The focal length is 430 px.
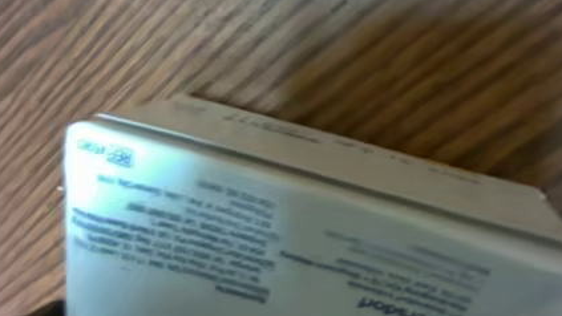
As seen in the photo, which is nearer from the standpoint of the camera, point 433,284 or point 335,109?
point 433,284

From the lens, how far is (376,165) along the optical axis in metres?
0.073

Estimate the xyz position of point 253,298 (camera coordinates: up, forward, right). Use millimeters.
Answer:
(-21, 63, -4)

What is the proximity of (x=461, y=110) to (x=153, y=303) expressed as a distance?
67 millimetres

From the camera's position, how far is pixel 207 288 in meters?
0.065

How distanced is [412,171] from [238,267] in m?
0.034

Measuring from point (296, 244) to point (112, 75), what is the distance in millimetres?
71

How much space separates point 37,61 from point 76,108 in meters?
0.015

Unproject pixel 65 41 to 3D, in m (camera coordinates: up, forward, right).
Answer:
(0.029, 0.106, -0.053)

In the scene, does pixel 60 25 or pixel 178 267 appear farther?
pixel 60 25

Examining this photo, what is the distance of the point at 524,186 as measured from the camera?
0.283 ft

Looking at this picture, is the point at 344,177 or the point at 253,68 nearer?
the point at 344,177

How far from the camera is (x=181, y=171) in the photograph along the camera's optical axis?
0.061 m

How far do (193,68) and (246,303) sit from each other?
0.057 metres

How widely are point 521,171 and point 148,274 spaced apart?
0.240 feet

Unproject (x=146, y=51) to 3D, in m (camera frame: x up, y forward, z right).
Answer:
(0.025, 0.101, -0.031)

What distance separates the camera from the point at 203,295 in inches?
2.56

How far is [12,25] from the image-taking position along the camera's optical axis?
4.29 inches

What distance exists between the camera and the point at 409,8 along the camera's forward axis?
0.084 meters

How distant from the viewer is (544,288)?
0.055 m

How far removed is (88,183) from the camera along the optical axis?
64 millimetres
